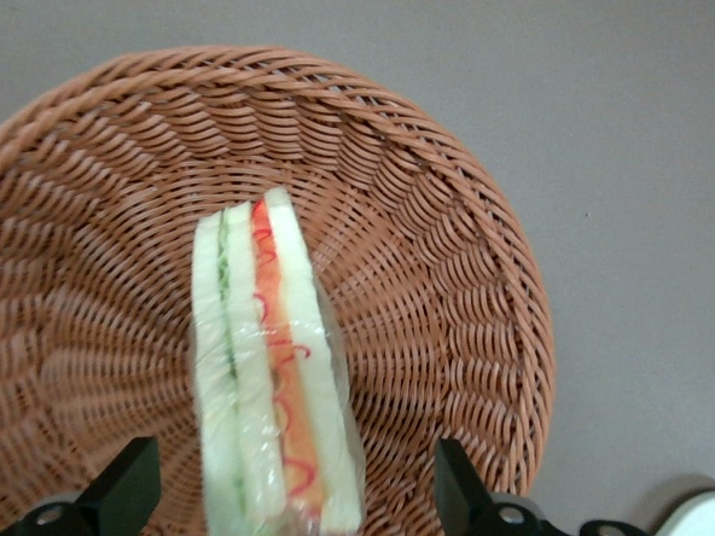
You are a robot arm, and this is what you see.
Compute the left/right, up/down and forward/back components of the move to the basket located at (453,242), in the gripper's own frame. right by 6.9 centimeters, up by 6.7 centimeters, forward by 7.4 centimeters
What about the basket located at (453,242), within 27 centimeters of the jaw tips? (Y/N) Y
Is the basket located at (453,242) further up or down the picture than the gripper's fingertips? up
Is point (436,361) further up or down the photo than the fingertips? up
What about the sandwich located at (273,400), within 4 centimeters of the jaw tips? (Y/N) Y
